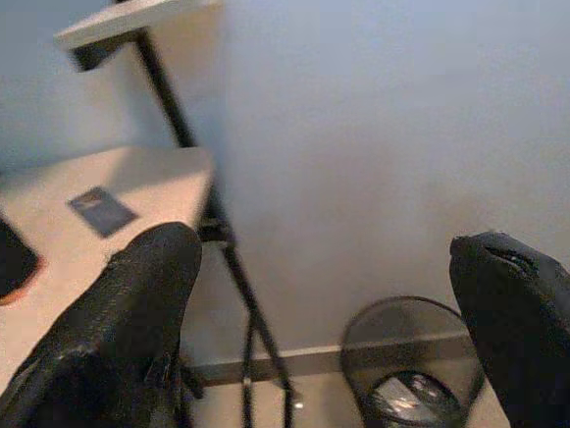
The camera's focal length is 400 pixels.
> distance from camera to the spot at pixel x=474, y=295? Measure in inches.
Its depth is about 3.5 in.
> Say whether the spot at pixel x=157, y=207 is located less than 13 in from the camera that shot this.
no
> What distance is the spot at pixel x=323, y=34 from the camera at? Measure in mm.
It's about 499 mm away.
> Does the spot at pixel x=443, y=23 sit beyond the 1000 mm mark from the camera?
no
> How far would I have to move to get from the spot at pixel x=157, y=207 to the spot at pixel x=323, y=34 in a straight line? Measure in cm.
Best guess: 29.4 cm.
